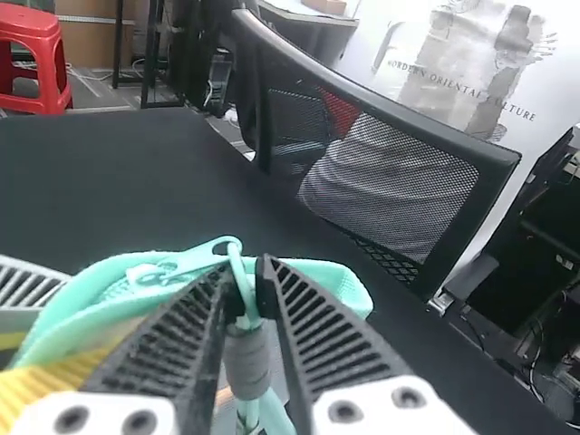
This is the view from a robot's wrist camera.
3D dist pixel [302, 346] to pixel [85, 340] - 2.3 inches
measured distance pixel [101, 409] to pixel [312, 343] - 1.7 inches
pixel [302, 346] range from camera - 3.6 inches
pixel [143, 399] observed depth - 2.8 inches
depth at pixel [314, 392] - 3.2 inches
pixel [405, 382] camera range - 3.0 inches
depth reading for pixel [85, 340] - 4.2 inches
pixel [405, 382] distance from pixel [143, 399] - 1.8 inches
